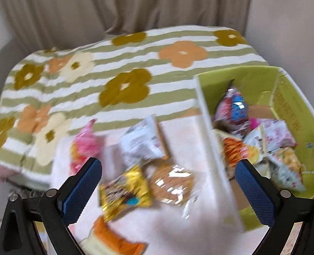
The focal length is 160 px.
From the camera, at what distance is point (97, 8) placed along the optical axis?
3.129ft

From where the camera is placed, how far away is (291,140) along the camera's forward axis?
0.261 m

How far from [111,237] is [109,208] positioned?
64 millimetres

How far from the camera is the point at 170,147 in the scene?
38.0 centimetres

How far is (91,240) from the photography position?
0.248 metres

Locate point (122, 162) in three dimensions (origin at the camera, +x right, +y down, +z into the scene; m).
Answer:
(-0.077, 0.077, 0.340)

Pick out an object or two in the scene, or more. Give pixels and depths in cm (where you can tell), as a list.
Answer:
- pink packet (84, 147): 32.6 cm
- pale pink cloth (189, 227): 27.4 cm
- lime-green cardboard box (303, 121): 24.4 cm
- orange-and-cream bag (109, 248)
- yellow packet (125, 191): 28.1 cm
- white-and-grey packet (142, 140): 30.8 cm

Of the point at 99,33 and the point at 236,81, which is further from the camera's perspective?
the point at 99,33

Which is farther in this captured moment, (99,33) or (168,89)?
(99,33)

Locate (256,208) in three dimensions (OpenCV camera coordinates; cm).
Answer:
(5.8, 5.0, 7.2)

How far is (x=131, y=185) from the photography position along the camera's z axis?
0.932ft

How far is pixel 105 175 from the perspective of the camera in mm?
329

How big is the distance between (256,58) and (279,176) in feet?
2.751

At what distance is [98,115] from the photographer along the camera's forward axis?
2.255 ft

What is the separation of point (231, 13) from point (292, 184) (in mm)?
1361

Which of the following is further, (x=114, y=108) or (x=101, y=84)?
(x=101, y=84)

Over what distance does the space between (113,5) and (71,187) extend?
48.58 inches

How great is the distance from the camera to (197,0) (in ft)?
3.080
